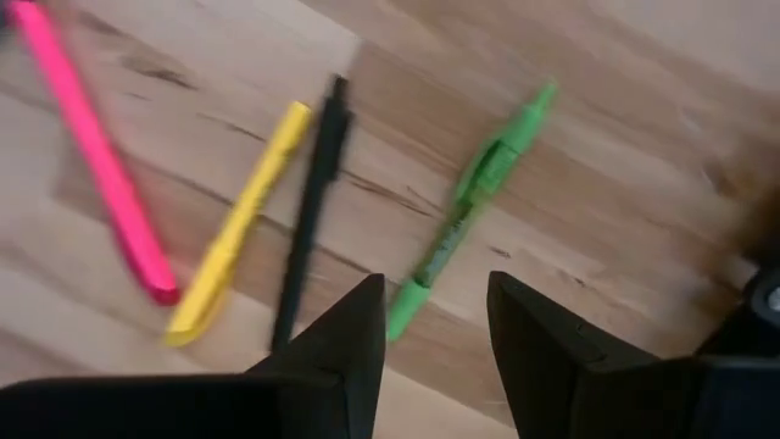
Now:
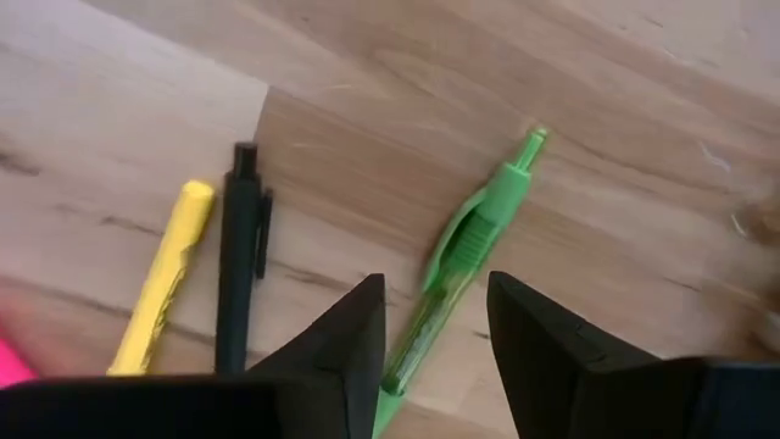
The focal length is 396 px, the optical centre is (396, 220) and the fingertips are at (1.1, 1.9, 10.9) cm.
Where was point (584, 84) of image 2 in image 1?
[587, 51]
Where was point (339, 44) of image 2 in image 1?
[413, 10]
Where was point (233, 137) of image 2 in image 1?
[330, 71]
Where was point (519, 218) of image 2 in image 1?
[530, 153]
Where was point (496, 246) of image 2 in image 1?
[510, 174]
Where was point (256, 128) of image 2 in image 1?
[348, 67]
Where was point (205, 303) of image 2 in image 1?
[288, 200]
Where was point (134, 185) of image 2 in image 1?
[254, 103]
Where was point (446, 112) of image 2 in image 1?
[483, 65]
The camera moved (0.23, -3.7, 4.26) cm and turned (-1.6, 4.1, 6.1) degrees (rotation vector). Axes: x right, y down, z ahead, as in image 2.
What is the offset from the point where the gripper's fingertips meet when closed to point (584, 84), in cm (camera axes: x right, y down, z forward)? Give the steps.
In image 1: (587, 51)
Lens distortion: small
Corrected for the turn = (587, 51) rotated by (1.6, -4.1, -6.1) degrees = (536, 25)
Shift in y = 25 − 84 = -59 px
Pixels from centre = 25 − 220 = -195 px
Depth = (focal length × move down − pixels from centre × move ahead) / shift = (396 × (-3.7) − (-195) × 4.26) / (-59) = (-1465.2 − (-830.7)) / (-59) = -634.5 / (-59) = 10.8 cm
Right of the camera = (x − centre x) × depth / focal length = (584 − 396) × 10.8 / 396 = 5.1 cm
Down from the camera = (y − centre y) × depth / focal length = (84 − 220) × 10.8 / 396 = -3.7 cm
Offset = (right, down, depth) − fingertips = (5.1, -3.7, 10.8) − (1.1, 1.9, 10.9) = (4.0, -5.6, -0.1) cm
Between the fingers? no
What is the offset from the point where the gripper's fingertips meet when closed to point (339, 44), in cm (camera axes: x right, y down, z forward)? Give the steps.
In image 1: (413, 10)
Lens distortion: small
Corrected for the turn = (413, 10) rotated by (1.6, -4.1, -6.1) degrees = (361, -4)
Shift in y = -4 − 44 = -48 px
Pixels from centre = -4 − 220 = -224 px
Depth = (focal length × move down − pixels from centre × move ahead) / shift = (396 × (-3.7) − (-224) × 4.26) / (-48) = (-1465.2 − (-954.24)) / (-48) = -510.96 / (-48) = 10.6 cm
Right of the camera = (x − centre x) × depth / focal length = (339 − 396) × 10.6 / 396 = -1.5 cm
Down from the camera = (y − centre y) × depth / focal length = (44 − 220) × 10.6 / 396 = -4.7 cm
Offset = (right, down, depth) − fingertips = (-1.5, -4.7, 10.6) − (1.1, 1.9, 10.9) = (-2.6, -6.6, -0.3) cm
Between the fingers? no
